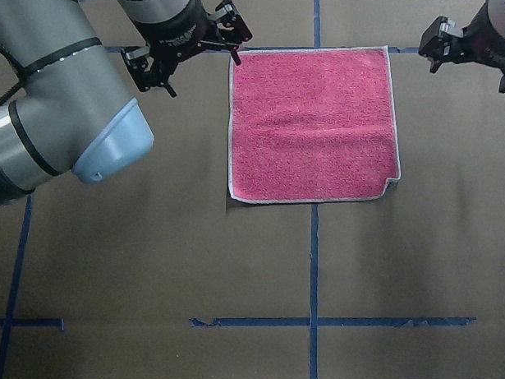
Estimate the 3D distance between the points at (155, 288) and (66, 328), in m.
0.121
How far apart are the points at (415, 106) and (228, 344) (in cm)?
42.1
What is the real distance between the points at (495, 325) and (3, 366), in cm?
63.7
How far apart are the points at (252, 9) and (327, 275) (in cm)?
43.2
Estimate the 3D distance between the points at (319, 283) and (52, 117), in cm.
43.0
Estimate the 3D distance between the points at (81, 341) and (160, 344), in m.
0.102
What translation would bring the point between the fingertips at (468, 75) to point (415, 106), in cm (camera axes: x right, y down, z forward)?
-5.0, 3.8, 12.4
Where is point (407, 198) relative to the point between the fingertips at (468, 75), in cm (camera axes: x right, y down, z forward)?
-6.8, 16.9, 7.9
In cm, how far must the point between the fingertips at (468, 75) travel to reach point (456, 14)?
21.8
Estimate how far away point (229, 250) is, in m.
0.790
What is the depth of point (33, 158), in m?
0.478
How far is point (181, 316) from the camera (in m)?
0.758
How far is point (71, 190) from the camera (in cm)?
81.8
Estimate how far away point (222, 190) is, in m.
0.816
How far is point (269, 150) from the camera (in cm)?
83.8
